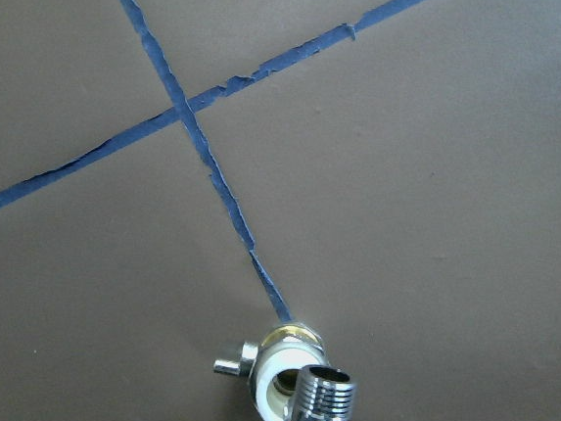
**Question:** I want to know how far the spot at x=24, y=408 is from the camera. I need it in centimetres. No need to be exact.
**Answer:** Roughly 29 cm.

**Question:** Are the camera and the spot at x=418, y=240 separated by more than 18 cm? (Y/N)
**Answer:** Y.

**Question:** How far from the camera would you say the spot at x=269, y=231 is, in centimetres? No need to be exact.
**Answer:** Roughly 30 cm.

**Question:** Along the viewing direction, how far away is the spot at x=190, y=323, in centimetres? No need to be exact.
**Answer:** Roughly 30 cm.

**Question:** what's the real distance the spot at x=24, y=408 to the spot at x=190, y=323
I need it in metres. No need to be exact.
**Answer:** Roughly 0.12 m.

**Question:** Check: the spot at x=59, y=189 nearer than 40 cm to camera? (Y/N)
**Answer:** Y.

